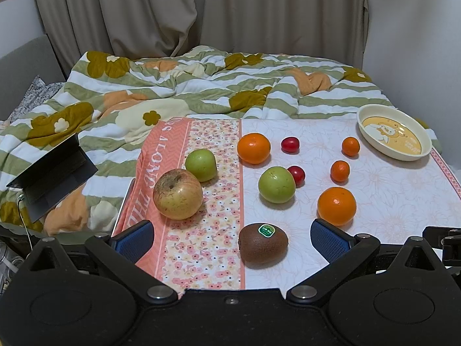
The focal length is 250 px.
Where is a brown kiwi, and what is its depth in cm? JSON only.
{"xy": [261, 246], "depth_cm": 27.6}
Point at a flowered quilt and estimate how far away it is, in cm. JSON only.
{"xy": [111, 100], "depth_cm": 92.2}
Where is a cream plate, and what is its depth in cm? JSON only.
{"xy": [395, 134], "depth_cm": 48.3}
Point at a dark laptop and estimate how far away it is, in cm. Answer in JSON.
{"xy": [55, 175], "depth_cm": 68.1}
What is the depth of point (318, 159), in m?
0.434
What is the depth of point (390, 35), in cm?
100.0
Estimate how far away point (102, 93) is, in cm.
97.2
